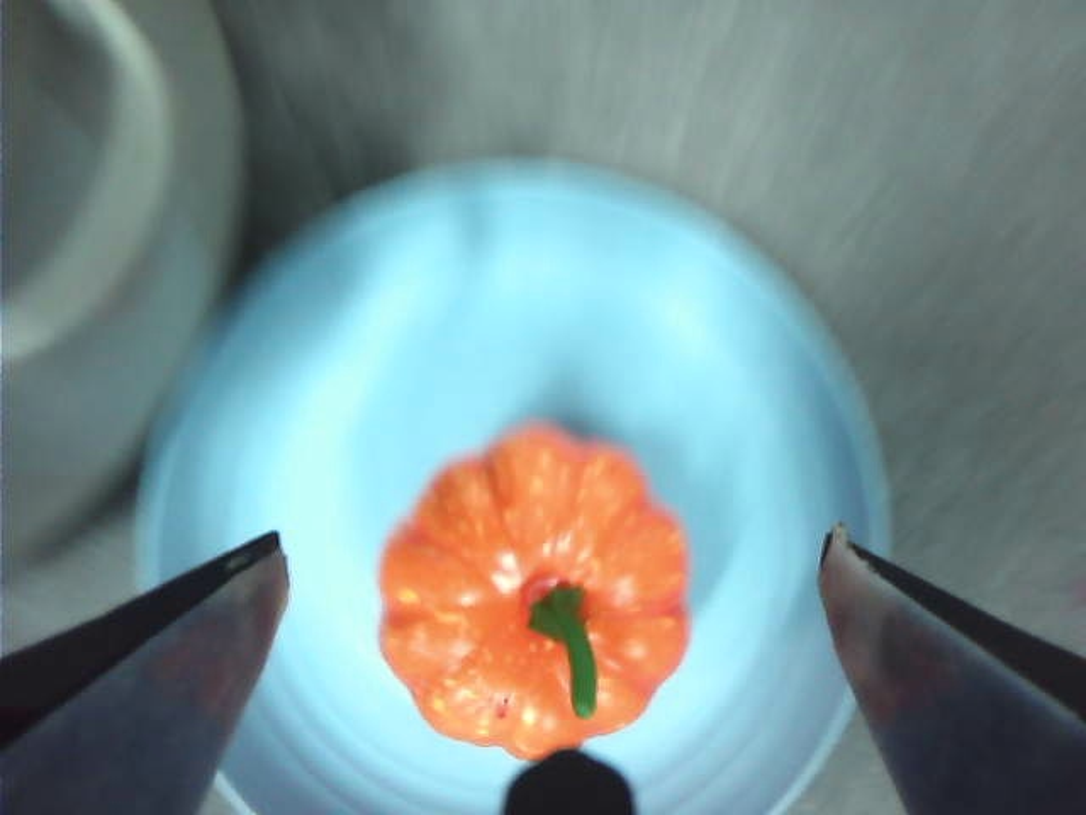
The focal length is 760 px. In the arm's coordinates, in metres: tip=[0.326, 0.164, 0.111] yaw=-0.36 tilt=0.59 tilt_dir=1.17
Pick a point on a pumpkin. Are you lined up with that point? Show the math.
Pumpkin: pixel (535, 584)
Going straight down, the gripper lands at: (549, 558)
Error right in the image ≈ -0.003 m
Error up in the image ≈ -0.006 m
Image right, in the arm's axes = (cos(yaw), sin(yaw)) = (cos(-0.36), sin(-0.36)) = (0.936, -0.352)
Image up, in the arm's axes = (-sin(yaw), cos(yaw)) = (0.352, 0.936)
Move = error right · image right + error up · image up = -0.003 · (0.936, -0.352) + (-0.006) · (0.352, 0.936) = (-0.005, -0.005) m
New position = tip + move = (0.326, 0.164) + (-0.005, -0.005) = (0.321, 0.159) m
Length of the move = √((-0.005)² + (-0.005)²) = 0.007 m
Lined up (within 0.02 m)? 0.007 < 0.02, so yes
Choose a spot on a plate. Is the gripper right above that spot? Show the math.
Plate: pixel (509, 308)
Going straight down, the gripper lands at: (549, 558)
Error right in the image ≈ -0.012 m
Error up in the image ≈ 0.078 m
Image right, in the arm's axes = (cos(yaw), sin(yaw)) = (cos(-0.36), sin(-0.36)) = (0.936, -0.352)
Image up, in the arm's axes = (-sin(yaw), cos(yaw)) = (0.352, 0.936)
Move = error right · image right + error up · image up = -0.012 · (0.936, -0.352) + 0.078 · (0.352, 0.936) = (0.016, 0.077) m
New position = tip + move = (0.326, 0.164) + (0.016, 0.077) = (0.342, 0.241) m
Length of the move = √(0.016² + 0.077²) = 0.079 m
Lined up (within 0.02 m)? 0.079 ≥ 0.02, so no
